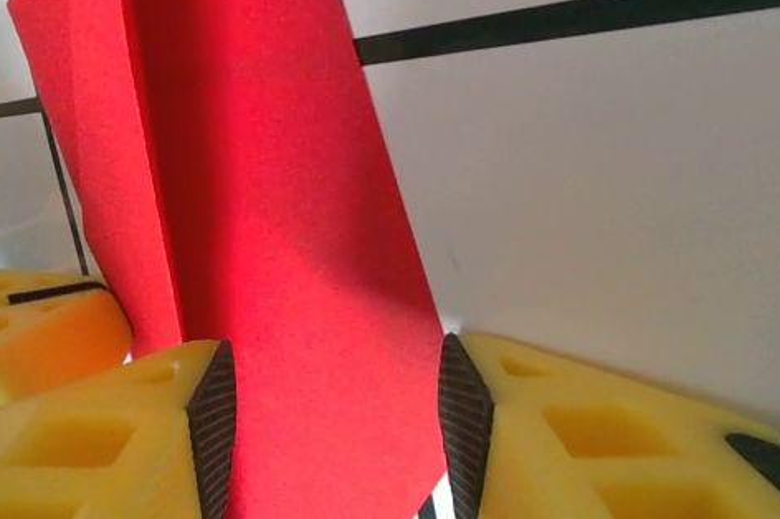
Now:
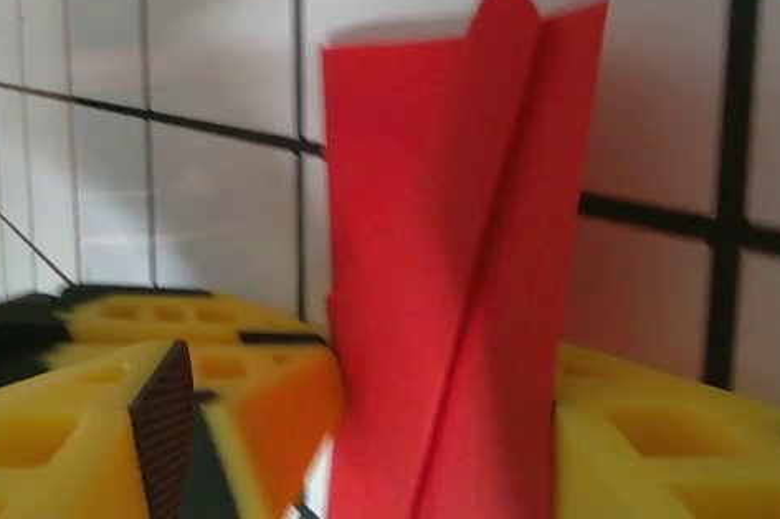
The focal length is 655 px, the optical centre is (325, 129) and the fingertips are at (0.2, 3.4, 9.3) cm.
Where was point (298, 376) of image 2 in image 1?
[67, 316]
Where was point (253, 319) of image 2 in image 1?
[28, 283]
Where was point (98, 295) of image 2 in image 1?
out of view
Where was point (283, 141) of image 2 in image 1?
[31, 103]
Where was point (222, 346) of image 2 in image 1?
out of view
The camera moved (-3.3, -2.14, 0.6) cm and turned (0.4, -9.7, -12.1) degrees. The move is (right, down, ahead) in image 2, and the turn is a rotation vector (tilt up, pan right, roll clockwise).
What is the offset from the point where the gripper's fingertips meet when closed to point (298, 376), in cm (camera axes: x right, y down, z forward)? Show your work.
In image 1: (67, 316)
Lens distortion: small
Without the rotation = (67, 316) rotated by (-0.4, 9.7, 12.1) degrees = (156, 267)
Disparity in x = 156 - 298 = -142 px
Pixels from centre = 156 - 325 = -169 px
Depth = (focal length * move right - pixels from centre * move ahead) / disparity = (655 * (-3.3) - (-169) * 0.6) / (-142) = (-2161.5 - (-101.4)) / (-142) = -2060.1 / (-142) = 14.5 cm
Right of the camera = (x - centre x) * depth / focal length = (298 - 325) * 14.5 / 655 = -0.6 cm
Down from the camera = (y - centre y) * depth / focal length = (376 - 129) * 14.5 / 655 = 5.5 cm
Offset = (right, down, depth) - fingertips = (-0.6, 5.5, 14.5) - (0.2, 3.4, 9.3) = (-0.8, 2.1, 5.2) cm
Between the fingers? no
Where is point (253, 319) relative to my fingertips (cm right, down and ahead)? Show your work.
In image 1: (28, 283)
Lens distortion: small
Without the rotation = (28, 283) rotated by (-0.4, 9.7, 12.1) degrees = (128, 228)
Disparity in x = 128 - 253 = -125 px
Pixels from centre = 128 - 325 = -197 px
Depth = (focal length * move right - pixels from centre * move ahead) / disparity = (655 * (-3.3) - (-197) * 0.6) / (-125) = (-2161.5 - (-118.2)) / (-125) = -2043.3 / (-125) = 16.3 cm
Right of the camera = (x - centre x) * depth / focal length = (253 - 325) * 16.3 / 655 = -1.8 cm
Down from the camera = (y - centre y) * depth / focal length = (319 - 129) * 16.3 / 655 = 4.7 cm
Offset = (right, down, depth) - fingertips = (-1.8, 4.7, 16.3) - (0.2, 3.4, 9.3) = (-2.0, 1.3, 7.0) cm
Between the fingers? no
